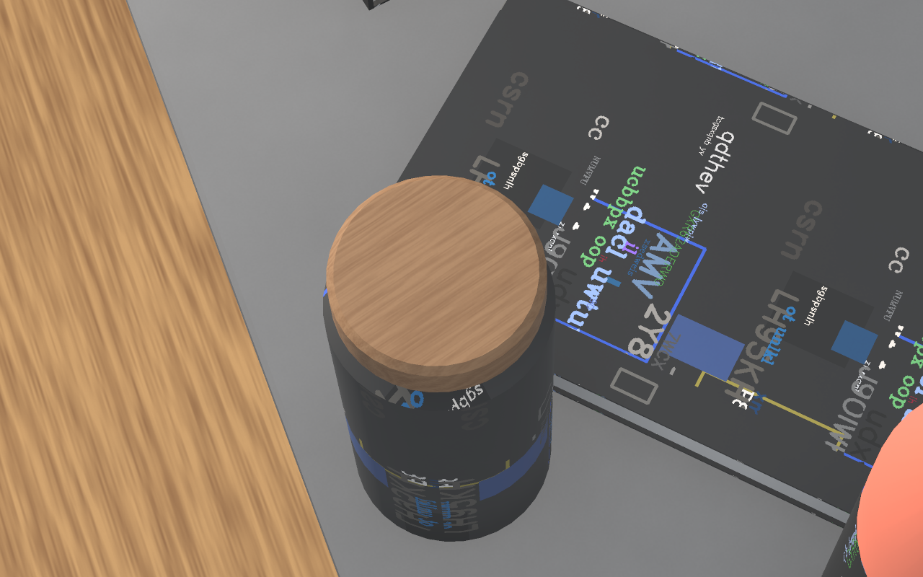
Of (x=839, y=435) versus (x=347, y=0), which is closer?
(x=839, y=435)

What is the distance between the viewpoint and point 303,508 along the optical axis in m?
1.639

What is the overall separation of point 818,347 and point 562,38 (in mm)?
139

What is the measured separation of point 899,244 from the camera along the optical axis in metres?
0.661

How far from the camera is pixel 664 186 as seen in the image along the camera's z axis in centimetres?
67.2

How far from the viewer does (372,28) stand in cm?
71.8

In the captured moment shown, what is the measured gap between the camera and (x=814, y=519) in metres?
0.640

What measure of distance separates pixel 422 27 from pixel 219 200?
96 millimetres

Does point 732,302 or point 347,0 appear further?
point 347,0

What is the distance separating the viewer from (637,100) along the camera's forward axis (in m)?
0.685

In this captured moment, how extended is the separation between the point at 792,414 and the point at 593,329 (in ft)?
0.222

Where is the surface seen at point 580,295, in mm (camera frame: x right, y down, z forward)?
(38, 2, 657)

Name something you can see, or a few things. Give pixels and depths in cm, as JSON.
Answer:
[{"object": "jar", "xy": [443, 354], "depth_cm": 51.5}]

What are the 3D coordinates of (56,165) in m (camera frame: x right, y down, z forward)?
(-0.351, -0.107, 1.774)

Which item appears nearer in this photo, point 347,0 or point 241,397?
point 347,0

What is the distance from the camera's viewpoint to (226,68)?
71.3 cm

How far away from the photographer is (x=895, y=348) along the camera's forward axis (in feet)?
2.119

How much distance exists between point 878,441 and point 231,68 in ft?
0.840
